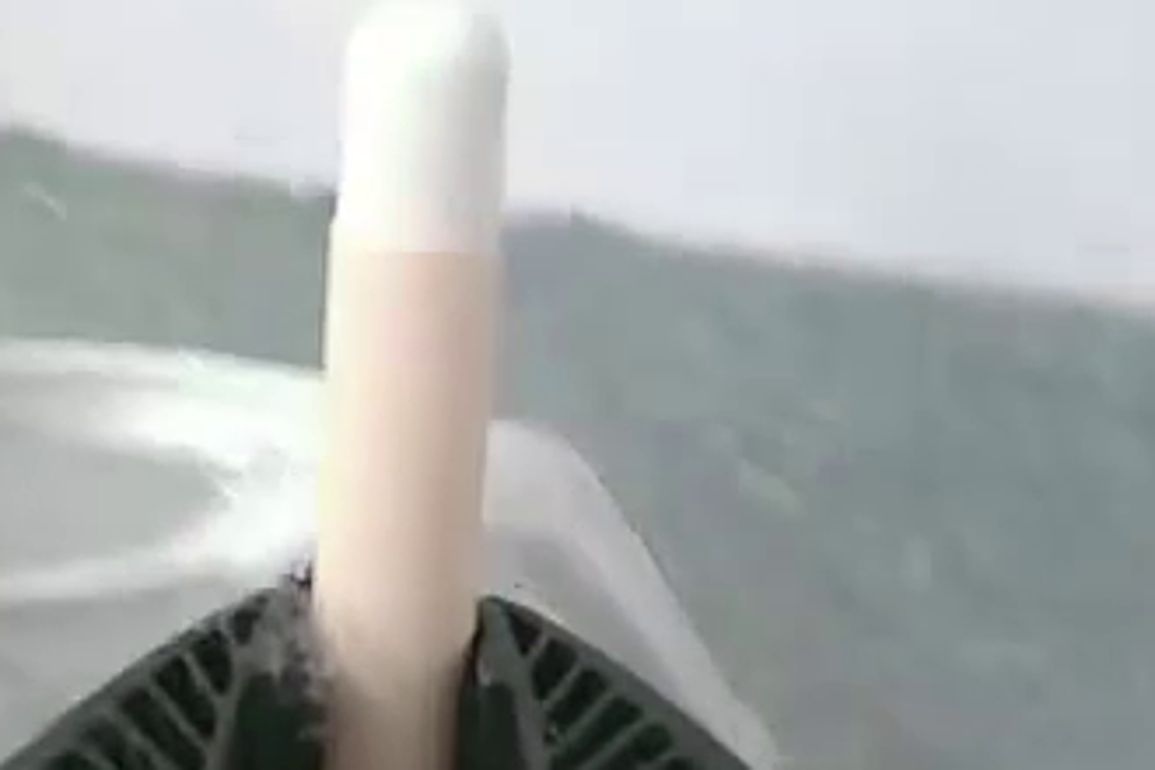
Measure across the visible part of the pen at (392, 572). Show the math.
Actual size ≈ 1.3 cm
Edge pixels: (314, 569), (482, 577)
Size in the image = √((482 − 314)² + (577 − 569)²) = 168 px
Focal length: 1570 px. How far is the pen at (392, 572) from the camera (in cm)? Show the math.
Distance from the camera = focal length × actual size ÷ size in the image = 1570 × 1.3 ÷ 168 = 12.1 cm
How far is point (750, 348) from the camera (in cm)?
60.6
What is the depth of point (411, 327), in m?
0.120
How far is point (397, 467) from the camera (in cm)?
12.2
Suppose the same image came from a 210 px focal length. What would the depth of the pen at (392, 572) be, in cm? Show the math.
Distance from the camera = focal length × actual size ÷ size in the image = 210 × 1.3 ÷ 168 = 1.6 cm
